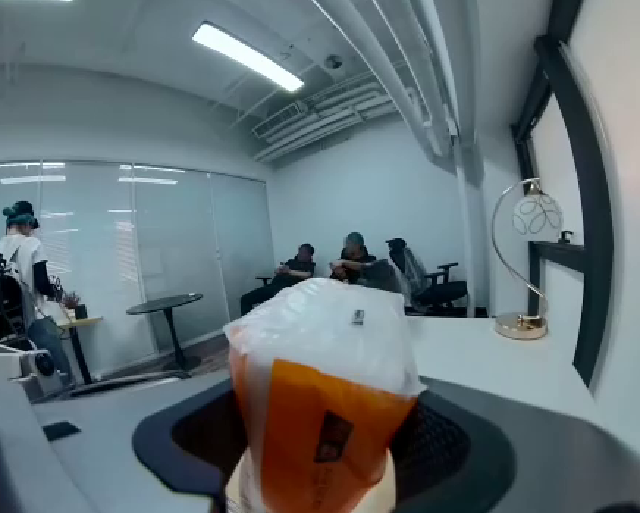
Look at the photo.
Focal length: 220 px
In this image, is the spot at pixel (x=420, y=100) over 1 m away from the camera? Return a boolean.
true
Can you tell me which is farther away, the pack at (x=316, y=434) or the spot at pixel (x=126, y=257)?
The spot at pixel (x=126, y=257), by depth.
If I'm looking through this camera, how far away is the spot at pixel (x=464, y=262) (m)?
Close to 2.41 m.
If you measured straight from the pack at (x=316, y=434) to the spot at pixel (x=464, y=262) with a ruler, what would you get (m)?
I get 2.93 m.
